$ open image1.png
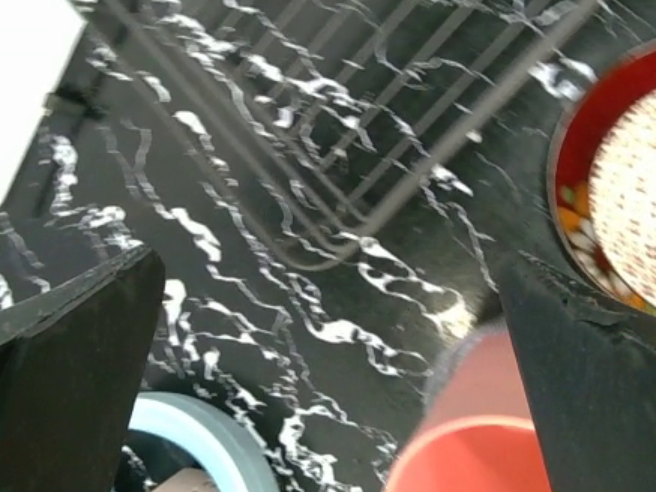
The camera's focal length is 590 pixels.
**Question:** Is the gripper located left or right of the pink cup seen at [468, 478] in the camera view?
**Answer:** left

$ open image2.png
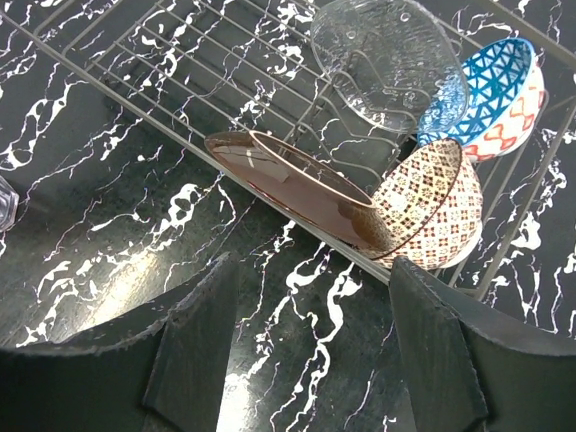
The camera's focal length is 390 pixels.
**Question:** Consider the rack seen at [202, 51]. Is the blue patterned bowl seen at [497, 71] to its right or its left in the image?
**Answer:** right

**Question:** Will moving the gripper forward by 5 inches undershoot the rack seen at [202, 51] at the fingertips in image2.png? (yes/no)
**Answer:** yes

